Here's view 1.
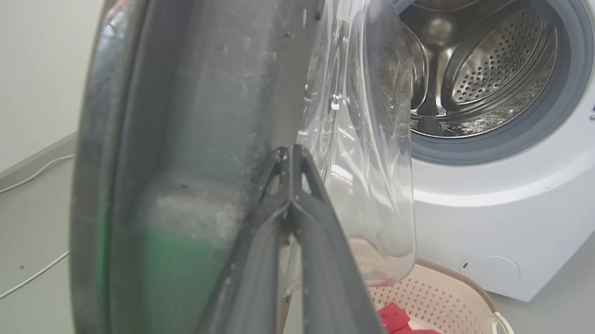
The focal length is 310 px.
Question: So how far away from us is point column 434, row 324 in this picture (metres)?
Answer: 0.635

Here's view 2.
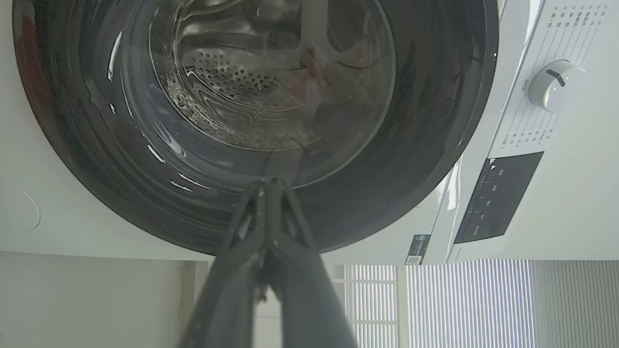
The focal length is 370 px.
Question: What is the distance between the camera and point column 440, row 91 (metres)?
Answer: 0.412

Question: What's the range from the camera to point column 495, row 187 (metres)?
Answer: 0.541

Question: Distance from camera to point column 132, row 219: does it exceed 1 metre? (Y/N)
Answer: N

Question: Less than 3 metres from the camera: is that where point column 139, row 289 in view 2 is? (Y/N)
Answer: Y

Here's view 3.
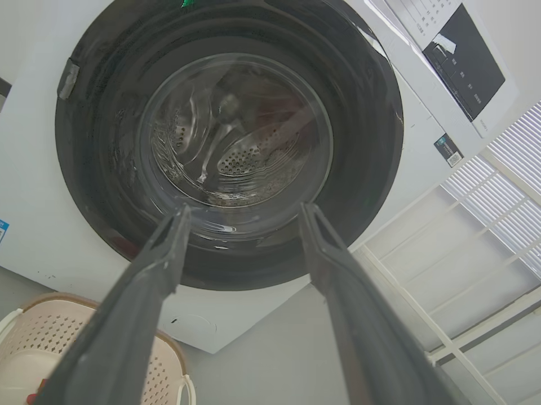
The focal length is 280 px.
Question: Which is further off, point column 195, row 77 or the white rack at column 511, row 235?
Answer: white rack at column 511, row 235

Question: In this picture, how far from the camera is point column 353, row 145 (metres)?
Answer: 0.427

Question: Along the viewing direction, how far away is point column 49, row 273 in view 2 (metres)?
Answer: 0.770

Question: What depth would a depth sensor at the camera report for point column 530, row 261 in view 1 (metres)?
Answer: 0.616

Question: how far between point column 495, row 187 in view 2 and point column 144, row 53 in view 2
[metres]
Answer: 0.497

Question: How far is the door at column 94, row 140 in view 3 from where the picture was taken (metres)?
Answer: 0.371

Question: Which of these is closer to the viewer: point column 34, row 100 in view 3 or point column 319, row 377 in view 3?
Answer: point column 34, row 100 in view 3

